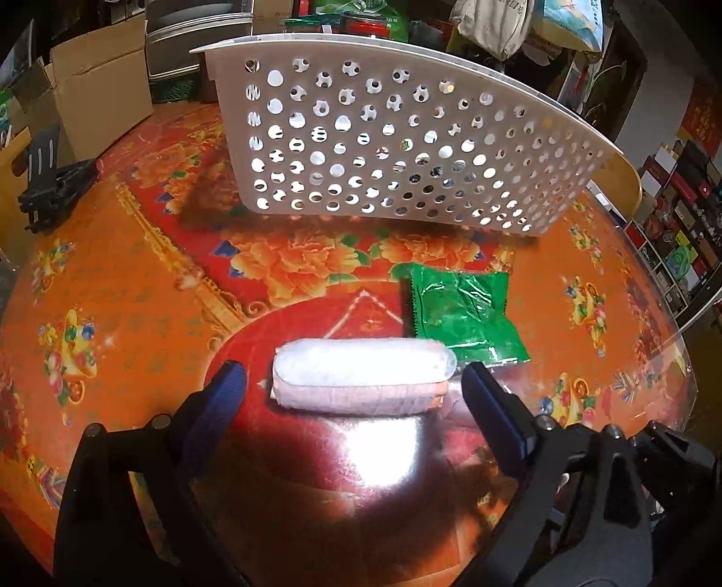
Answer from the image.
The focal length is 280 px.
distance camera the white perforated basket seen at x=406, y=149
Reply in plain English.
0.137 m or so.
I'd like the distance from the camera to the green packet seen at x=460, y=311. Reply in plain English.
Somewhere near 0.149 m.
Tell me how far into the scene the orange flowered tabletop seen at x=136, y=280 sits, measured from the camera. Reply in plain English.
Estimated at 0.146 m.
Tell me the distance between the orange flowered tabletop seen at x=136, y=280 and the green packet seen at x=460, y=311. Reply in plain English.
0.209 m or so.
